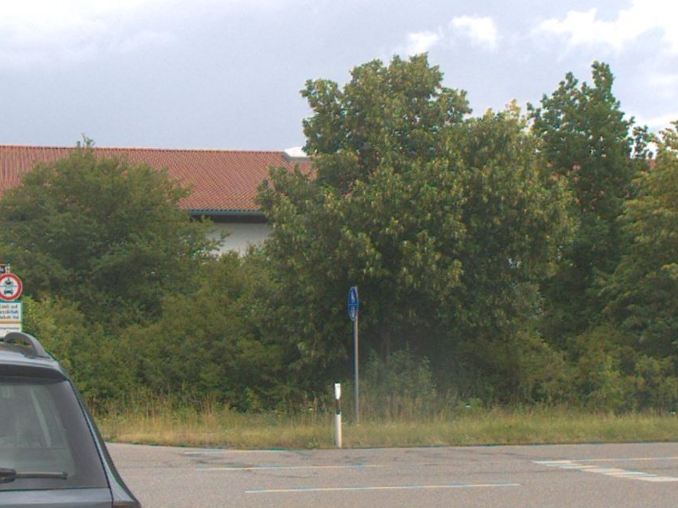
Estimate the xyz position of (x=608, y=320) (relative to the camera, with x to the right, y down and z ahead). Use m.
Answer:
(7.22, 1.70, 35.16)

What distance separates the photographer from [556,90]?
40607 mm

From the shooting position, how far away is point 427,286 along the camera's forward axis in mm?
28944

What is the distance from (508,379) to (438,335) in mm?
2809

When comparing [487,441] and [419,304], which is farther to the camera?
[419,304]

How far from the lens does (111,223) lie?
116 ft

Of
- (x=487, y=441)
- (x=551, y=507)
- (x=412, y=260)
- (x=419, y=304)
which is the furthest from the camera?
(x=419, y=304)

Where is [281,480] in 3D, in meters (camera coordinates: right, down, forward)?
(-0.67, 2.50, 14.88)

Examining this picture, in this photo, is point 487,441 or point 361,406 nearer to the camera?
point 487,441

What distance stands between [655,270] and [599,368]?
10.2 feet

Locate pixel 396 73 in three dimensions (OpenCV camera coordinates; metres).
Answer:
(1.36, -4.07, 30.95)

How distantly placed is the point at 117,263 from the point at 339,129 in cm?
763

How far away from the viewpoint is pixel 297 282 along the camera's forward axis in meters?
31.8

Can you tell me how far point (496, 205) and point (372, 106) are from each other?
3660 mm

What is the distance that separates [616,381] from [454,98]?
7.63m

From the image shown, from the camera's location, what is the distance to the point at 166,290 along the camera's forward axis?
35707mm

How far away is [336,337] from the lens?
3008cm

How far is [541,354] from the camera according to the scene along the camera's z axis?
34.8 meters

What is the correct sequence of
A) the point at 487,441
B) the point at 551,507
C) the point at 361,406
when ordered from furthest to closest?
the point at 361,406 > the point at 487,441 > the point at 551,507

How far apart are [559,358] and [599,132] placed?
7.44 metres

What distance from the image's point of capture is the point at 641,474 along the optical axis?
15134mm

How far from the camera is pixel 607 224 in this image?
38.1 m

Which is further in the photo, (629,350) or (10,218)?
(10,218)
